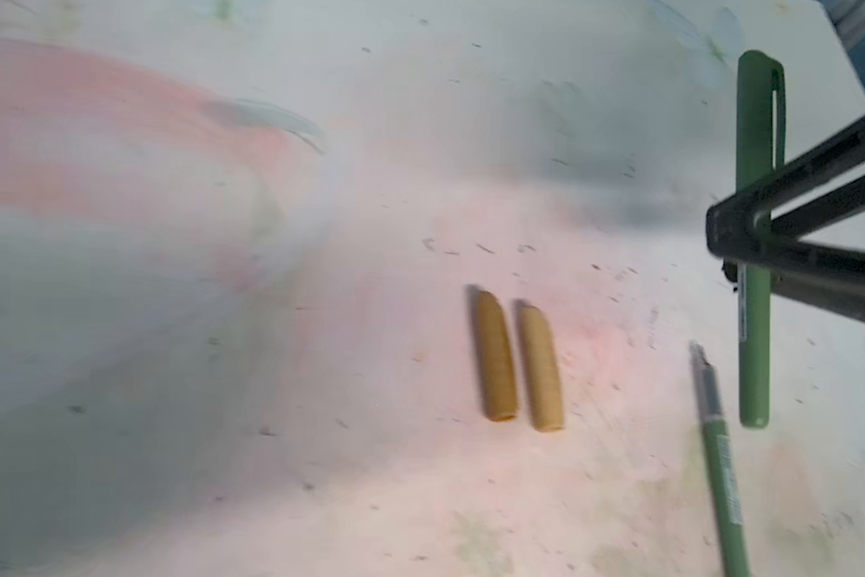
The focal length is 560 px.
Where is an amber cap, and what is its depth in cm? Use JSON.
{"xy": [496, 358], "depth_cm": 26.3}
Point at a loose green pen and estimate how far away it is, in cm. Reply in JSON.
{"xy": [723, 482], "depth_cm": 29.9}
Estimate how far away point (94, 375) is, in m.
0.202
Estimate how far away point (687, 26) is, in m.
0.456
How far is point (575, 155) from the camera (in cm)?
34.7
